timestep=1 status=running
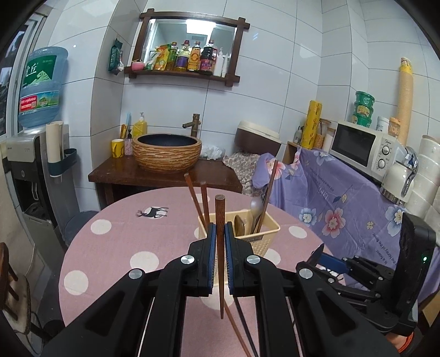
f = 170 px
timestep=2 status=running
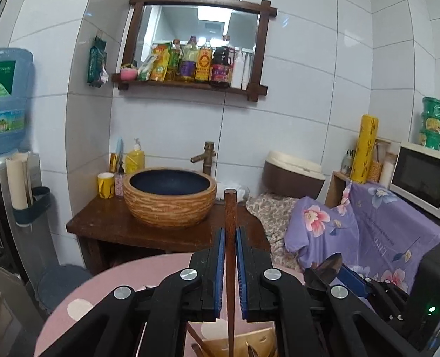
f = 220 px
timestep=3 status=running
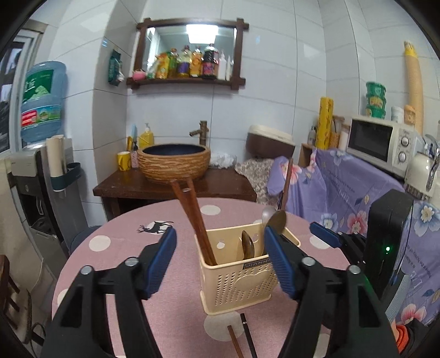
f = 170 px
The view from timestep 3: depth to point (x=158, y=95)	94.5 cm
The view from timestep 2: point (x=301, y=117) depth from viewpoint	107.2 cm
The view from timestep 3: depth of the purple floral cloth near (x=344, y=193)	71.6 cm
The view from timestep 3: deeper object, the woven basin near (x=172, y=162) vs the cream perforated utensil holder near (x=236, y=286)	the woven basin
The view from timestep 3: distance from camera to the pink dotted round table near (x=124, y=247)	36.9 cm
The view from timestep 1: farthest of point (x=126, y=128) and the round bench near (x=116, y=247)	point (x=126, y=128)
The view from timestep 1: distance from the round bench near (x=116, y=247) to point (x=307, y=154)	115.6 cm
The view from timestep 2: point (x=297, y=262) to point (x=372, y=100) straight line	107.6 cm
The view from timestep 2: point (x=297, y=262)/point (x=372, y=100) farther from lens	point (x=372, y=100)
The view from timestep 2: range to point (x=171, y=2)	81.4 cm
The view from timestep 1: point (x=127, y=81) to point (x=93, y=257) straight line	110.1 cm
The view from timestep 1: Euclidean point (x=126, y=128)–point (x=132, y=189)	43.7 cm
